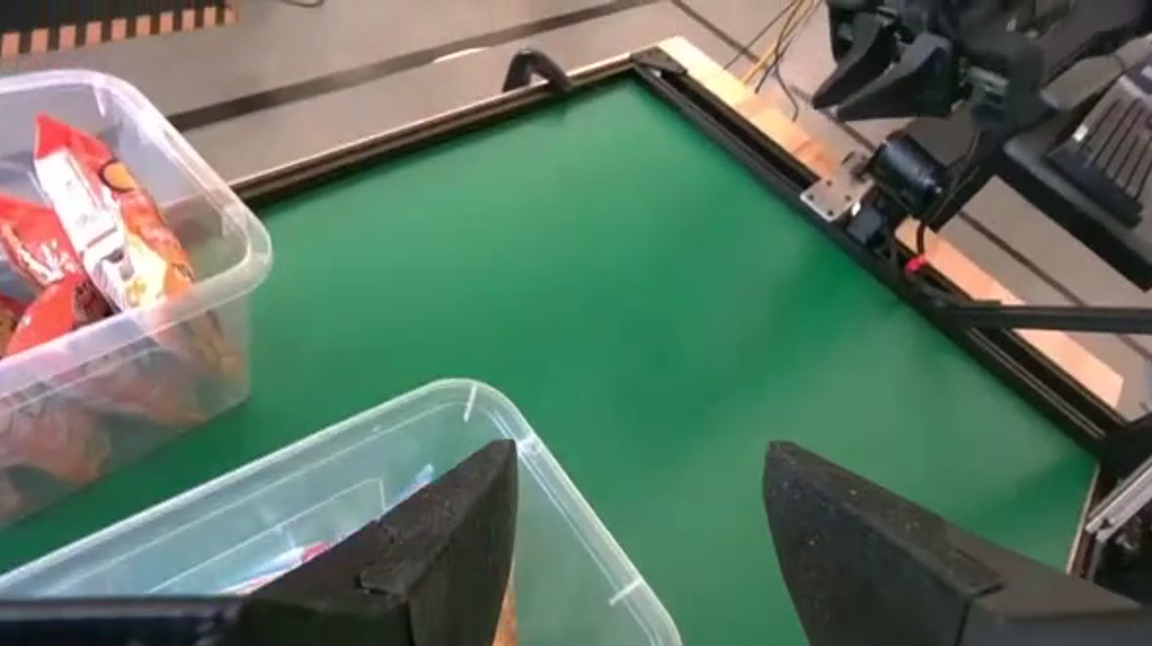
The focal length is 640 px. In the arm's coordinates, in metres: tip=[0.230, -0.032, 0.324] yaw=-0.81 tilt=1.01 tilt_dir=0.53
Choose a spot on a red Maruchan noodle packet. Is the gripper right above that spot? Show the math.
Red Maruchan noodle packet: pixel (26, 227)
Spot straight below the gripper: below the image
Gap right in the image ≈ -0.260 m
Gap up in the image ≈ 0.220 m
Image right, in the arm's axes = (cos(yaw), sin(yaw)) = (cos(-0.81), sin(-0.81)) = (0.689, -0.724)
Image up, in the arm's axes = (-sin(yaw), cos(yaw)) = (0.724, 0.689)
Move = gap right × image right + gap up × image up = -0.260 × (0.689, -0.724) + 0.220 × (0.724, 0.689) = (-0.020, 0.340) m
Target = tip + move = (0.230, -0.032) + (-0.020, 0.340) = (0.210, 0.308) m
Length of the move = √((-0.020)² + 0.340²) = 0.341 m
Lined up (within 0.02 m)? 0.341 ≥ 0.02, so no
